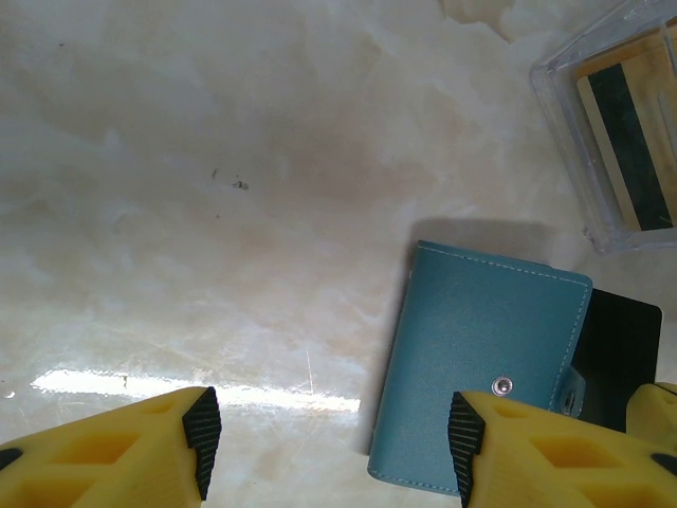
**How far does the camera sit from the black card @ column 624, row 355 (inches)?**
About 7.1 in.

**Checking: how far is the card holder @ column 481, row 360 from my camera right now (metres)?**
About 0.171 m.

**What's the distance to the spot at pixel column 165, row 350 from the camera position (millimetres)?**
About 152 mm.

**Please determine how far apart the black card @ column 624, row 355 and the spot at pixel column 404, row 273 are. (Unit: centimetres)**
About 10.4 cm.

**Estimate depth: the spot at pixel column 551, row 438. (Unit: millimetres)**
About 70 mm.

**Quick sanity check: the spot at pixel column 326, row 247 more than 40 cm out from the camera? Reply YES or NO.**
NO.

